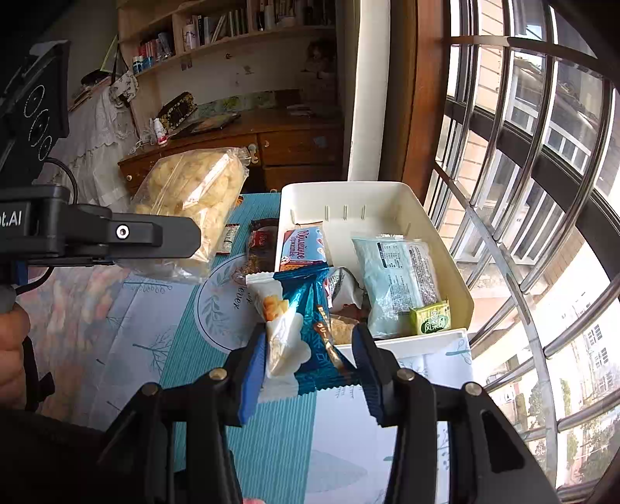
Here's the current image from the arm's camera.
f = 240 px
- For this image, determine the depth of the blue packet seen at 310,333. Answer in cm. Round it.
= 11
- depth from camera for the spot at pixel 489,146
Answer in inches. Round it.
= 13
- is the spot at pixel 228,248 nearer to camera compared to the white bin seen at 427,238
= No
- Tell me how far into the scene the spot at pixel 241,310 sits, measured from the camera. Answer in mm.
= 357
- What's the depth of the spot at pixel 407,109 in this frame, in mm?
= 515
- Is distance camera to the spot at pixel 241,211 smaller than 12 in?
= No
